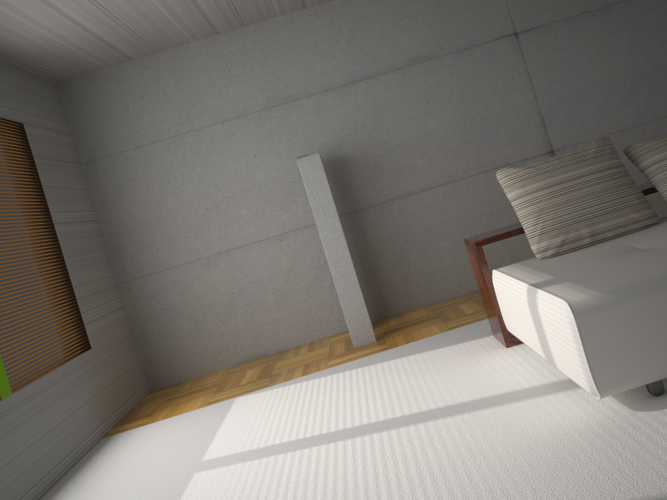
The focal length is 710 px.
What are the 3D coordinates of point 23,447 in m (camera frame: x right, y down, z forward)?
(-1.90, 1.21, 4.56)

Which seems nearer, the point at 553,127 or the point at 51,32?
the point at 51,32

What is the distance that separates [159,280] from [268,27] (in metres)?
2.69

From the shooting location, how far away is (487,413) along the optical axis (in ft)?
11.7

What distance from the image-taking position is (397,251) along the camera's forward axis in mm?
6975

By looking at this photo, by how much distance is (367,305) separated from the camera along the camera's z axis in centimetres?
701

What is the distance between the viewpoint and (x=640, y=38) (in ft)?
22.3

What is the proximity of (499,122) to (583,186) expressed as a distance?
8.88 ft

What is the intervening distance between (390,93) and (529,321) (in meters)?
3.69

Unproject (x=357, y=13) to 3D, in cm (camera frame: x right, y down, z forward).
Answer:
(24, -233, 683)

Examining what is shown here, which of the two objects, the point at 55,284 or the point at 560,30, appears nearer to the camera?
the point at 55,284

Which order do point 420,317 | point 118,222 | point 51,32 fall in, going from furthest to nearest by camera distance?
point 118,222 → point 420,317 → point 51,32

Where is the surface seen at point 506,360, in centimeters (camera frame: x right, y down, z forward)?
(105, 67, 434)

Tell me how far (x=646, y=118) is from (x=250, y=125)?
154 inches

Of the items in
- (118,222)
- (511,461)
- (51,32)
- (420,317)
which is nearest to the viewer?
(511,461)

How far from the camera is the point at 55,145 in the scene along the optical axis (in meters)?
6.42

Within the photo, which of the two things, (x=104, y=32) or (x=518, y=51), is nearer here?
(x=104, y=32)

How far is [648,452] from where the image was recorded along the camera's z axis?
263 centimetres

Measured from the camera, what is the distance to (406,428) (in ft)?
12.2

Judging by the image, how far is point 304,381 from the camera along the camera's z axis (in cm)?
548

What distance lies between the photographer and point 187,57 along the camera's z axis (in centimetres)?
688

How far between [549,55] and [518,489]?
5.21 meters

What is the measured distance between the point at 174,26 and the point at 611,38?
4.20 meters
